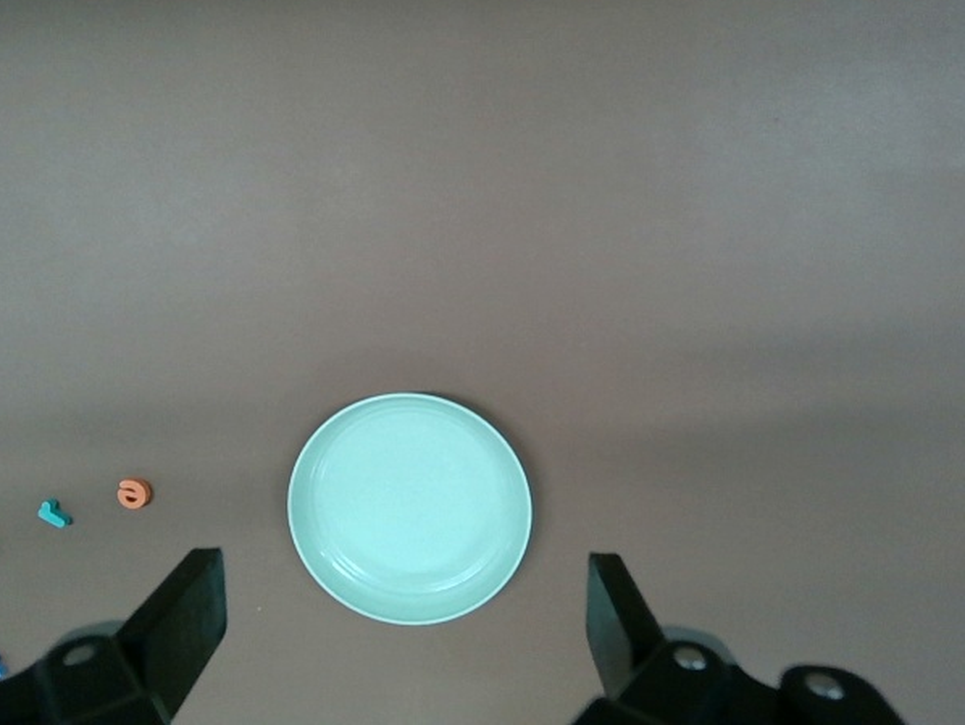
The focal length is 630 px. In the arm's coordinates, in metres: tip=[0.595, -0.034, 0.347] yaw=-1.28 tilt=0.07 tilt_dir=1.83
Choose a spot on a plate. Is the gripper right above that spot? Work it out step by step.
Plate: pixel (410, 494)
Spot straight below the gripper: (464, 364)
Offset right in the picture ≈ -0.045 m
Offset up in the picture ≈ -0.110 m
Picture right, in the arm's axes = (cos(yaw), sin(yaw)) = (cos(-1.28), sin(-1.28)) = (0.287, -0.958)
Picture up, in the arm's axes = (-sin(yaw), cos(yaw)) = (0.958, 0.287)
Move = offset right * picture right + offset up * picture up = -0.045 * (0.287, -0.958) + (-0.110) * (0.958, 0.287) = (-0.118, 0.012) m
Goal = tip + move = (0.595, -0.034) + (-0.118, 0.012) = (0.477, -0.022) m
Length of the move = sqrt((-0.118)^2 + 0.012^2) = 0.119 m
Lined up (within 0.02 m)? 0.119 >= 0.02, so no
